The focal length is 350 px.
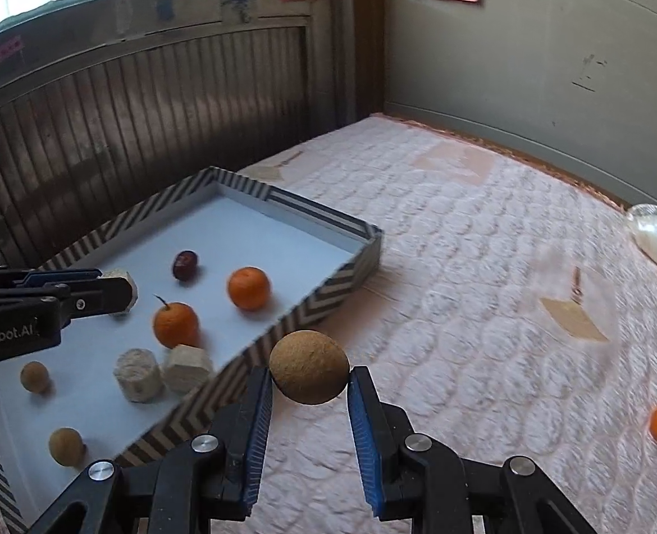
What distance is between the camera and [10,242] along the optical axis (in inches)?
11.59

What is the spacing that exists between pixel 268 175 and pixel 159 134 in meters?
0.186

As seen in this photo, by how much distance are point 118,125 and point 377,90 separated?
23.85 inches

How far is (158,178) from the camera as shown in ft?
1.530

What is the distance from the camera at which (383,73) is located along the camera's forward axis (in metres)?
0.750

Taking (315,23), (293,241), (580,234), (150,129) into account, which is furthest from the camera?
(315,23)

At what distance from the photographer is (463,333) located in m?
0.235

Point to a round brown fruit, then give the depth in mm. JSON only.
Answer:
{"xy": [309, 367], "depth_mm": 111}

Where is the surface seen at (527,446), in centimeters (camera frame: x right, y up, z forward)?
(12.4, -10.6, 16.6)

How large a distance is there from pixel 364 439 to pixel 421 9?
84.4cm

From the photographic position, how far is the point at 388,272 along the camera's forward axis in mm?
285

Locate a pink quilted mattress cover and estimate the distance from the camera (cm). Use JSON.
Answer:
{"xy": [469, 296], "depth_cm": 26.3}

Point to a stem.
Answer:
(165, 303)

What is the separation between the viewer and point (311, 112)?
2.226 ft

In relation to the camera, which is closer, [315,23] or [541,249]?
[541,249]

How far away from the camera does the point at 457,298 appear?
261 millimetres

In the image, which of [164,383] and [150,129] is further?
[150,129]

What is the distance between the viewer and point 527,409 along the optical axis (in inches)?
7.34

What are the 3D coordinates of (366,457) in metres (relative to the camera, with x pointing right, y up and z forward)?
(0.011, -0.049, 0.080)

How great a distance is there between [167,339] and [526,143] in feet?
2.502

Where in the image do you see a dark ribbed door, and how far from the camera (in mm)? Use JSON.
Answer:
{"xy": [132, 127], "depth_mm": 398}
